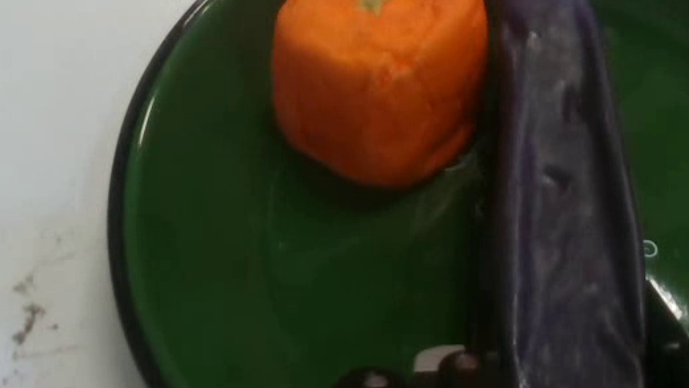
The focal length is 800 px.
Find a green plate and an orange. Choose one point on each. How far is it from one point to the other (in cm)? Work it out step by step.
Green plate: pixel (255, 275), depth: about 22.7 cm
Orange: pixel (378, 57), depth: about 21.0 cm
Gap across the image: about 6.9 cm
Depth gap = 22.7 - 21.0 = 1.7 cm
Straight-line distance = sqrt(gap across the image^2 + depth gap^2) = sqrt(6.9^2 + 1.7^2) = 7.1 cm
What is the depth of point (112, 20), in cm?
27.7
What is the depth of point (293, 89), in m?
0.225
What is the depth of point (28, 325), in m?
0.220
